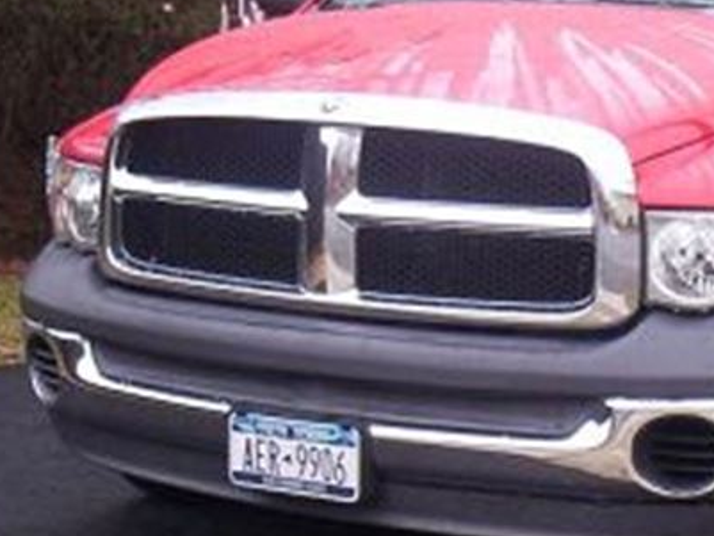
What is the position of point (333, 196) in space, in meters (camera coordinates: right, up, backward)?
(-0.05, 0.16, -4.51)

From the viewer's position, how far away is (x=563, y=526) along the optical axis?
14.3 feet

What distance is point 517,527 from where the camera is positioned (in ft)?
14.3

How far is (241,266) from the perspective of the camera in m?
4.70

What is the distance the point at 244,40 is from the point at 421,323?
123cm

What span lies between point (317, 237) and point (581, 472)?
793 mm

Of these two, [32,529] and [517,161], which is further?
[32,529]

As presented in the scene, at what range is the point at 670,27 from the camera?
500 cm

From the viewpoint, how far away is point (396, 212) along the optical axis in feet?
14.6

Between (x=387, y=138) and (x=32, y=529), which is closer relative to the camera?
(x=387, y=138)

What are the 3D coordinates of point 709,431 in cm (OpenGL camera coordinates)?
(73, -34, -422)

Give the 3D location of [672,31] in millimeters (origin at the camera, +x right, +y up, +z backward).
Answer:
(768, 577, -4966)

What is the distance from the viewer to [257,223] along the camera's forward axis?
465 centimetres

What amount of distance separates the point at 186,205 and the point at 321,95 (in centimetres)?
43

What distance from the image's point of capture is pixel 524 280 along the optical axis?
436cm

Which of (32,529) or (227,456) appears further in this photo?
(32,529)

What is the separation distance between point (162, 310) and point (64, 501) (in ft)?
4.54

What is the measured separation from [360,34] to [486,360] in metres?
1.13

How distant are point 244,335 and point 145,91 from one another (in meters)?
0.79

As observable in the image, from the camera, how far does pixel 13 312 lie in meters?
9.33

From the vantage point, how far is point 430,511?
4427 millimetres
